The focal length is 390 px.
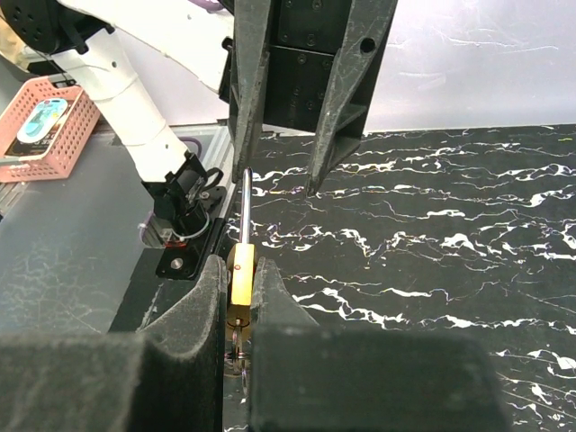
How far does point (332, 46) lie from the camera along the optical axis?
0.22m

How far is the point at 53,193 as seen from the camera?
0.81 m

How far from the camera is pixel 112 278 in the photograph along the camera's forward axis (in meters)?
0.62

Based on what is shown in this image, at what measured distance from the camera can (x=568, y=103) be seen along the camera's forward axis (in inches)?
27.96

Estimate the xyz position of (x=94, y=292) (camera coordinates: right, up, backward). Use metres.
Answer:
(-0.311, -0.122, -0.607)

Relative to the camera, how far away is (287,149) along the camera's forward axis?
30.06 inches

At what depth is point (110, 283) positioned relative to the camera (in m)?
0.61

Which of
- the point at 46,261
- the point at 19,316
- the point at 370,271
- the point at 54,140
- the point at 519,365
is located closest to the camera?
the point at 519,365

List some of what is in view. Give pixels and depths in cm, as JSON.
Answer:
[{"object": "brass padlock", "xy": [242, 274], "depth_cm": 12.4}]

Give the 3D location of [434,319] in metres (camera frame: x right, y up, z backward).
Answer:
(0.180, -0.129, -0.490)

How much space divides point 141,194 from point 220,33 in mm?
484

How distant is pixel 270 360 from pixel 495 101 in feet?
2.69

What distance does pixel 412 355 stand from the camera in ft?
0.11

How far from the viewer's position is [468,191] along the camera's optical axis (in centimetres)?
61.8

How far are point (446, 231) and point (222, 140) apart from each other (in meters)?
0.48

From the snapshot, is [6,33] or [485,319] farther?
[6,33]

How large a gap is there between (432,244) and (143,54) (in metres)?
0.65

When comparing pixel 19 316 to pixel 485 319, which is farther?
pixel 19 316
